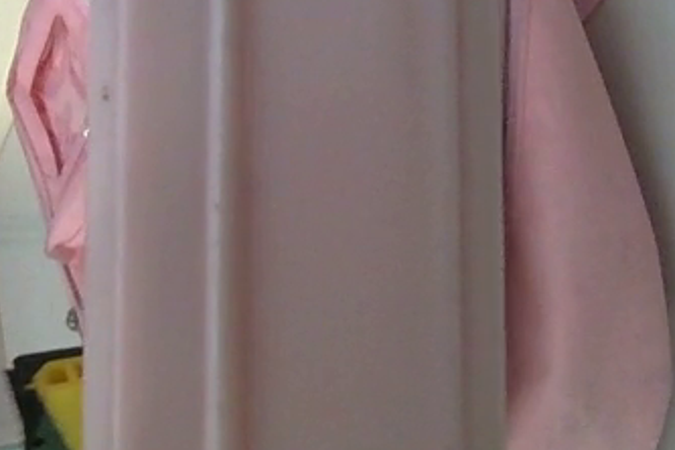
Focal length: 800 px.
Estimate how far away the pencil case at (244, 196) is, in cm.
5.8
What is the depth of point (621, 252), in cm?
23.2
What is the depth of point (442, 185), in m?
0.06
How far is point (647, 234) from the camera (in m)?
0.23
